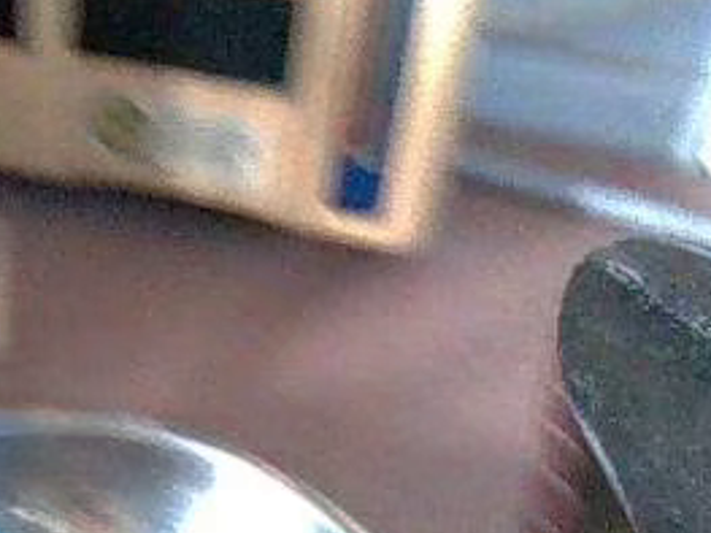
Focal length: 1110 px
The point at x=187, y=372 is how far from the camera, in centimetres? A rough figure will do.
32 centimetres
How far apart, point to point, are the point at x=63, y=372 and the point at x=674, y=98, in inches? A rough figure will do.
12 inches
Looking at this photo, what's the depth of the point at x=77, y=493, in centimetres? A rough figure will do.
24 centimetres
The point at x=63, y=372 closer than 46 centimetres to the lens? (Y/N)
Y
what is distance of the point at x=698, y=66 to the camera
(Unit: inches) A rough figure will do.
19 inches
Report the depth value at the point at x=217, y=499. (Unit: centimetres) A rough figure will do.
24 centimetres
